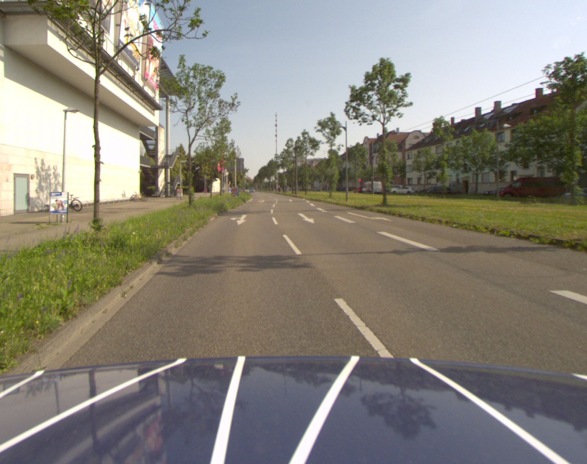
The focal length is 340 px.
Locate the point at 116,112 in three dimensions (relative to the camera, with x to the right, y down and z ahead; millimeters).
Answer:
(-16402, -10859, 27795)

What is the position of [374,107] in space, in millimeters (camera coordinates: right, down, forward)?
(4449, -7114, 19315)

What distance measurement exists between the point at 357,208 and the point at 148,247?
54.1 ft

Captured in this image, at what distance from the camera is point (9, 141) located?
14.4m

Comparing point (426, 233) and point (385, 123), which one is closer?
point (426, 233)

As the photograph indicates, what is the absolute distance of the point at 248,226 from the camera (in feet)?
46.5

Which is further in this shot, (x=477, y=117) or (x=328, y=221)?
(x=477, y=117)

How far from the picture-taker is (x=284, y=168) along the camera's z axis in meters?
73.9

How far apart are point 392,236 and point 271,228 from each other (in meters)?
4.47

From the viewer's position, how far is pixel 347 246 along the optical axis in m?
9.57

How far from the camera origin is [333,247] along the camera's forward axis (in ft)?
30.9

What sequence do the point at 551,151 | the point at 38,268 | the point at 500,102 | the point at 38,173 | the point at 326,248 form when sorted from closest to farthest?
1. the point at 38,268
2. the point at 326,248
3. the point at 38,173
4. the point at 551,151
5. the point at 500,102

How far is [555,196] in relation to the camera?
39.3m

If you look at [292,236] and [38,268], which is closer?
[38,268]

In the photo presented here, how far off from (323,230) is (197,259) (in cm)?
591

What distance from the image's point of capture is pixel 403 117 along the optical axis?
21.0 meters

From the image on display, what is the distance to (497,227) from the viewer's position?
11.6 m

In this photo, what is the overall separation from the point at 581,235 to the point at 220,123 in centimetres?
1775

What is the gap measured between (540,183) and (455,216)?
31084 millimetres

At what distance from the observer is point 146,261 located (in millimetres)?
6557

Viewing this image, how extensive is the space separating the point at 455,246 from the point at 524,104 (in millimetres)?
62279

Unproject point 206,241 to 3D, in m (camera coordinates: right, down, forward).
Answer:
(-2.78, 0.30, 10.25)

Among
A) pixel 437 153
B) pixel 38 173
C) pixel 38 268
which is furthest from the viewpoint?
pixel 437 153
